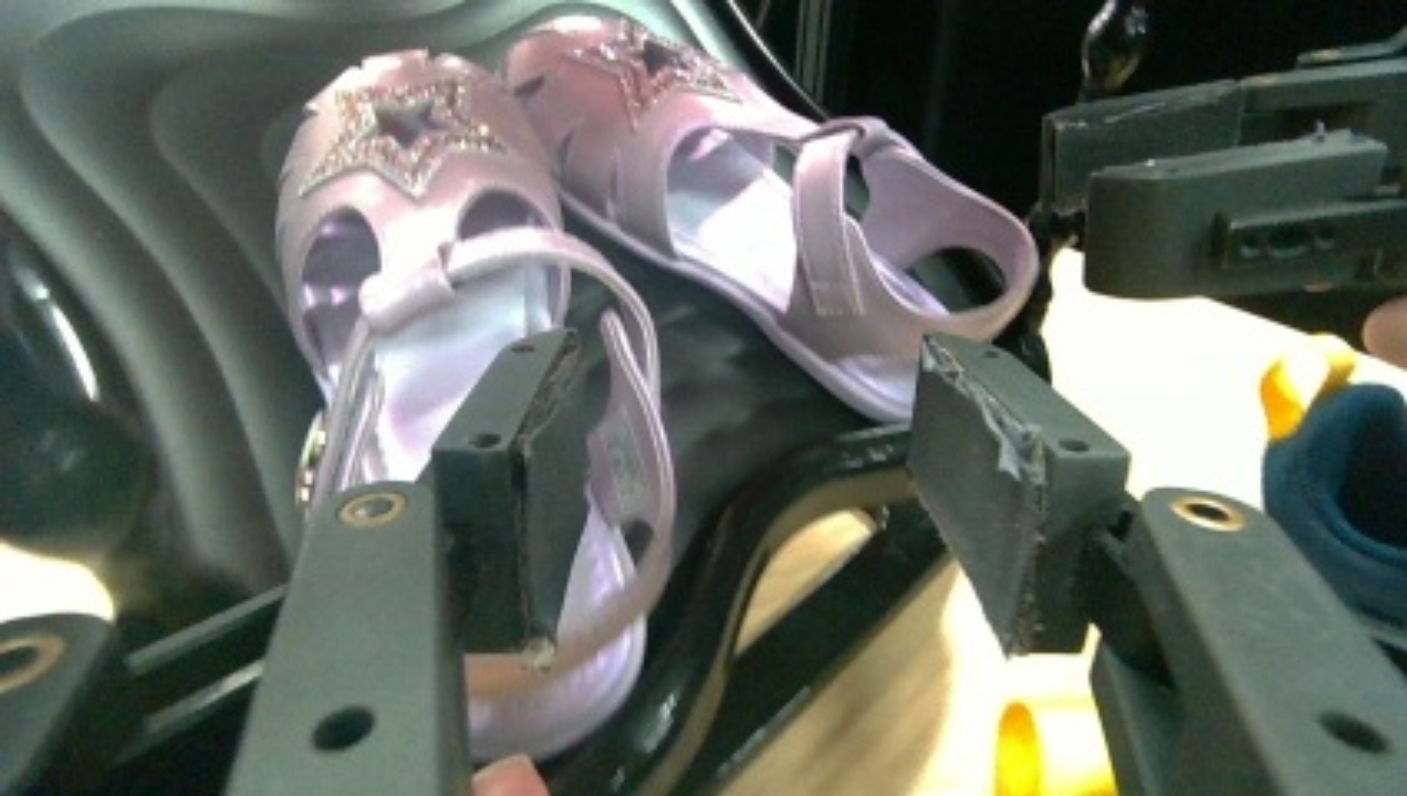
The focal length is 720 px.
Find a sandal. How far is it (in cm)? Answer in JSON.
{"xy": [662, 131], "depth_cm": 19.8}
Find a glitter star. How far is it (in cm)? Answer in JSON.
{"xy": [658, 67], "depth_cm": 20.6}
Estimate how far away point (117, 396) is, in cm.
16.4
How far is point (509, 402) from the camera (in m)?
0.087
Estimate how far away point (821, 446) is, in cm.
20.6
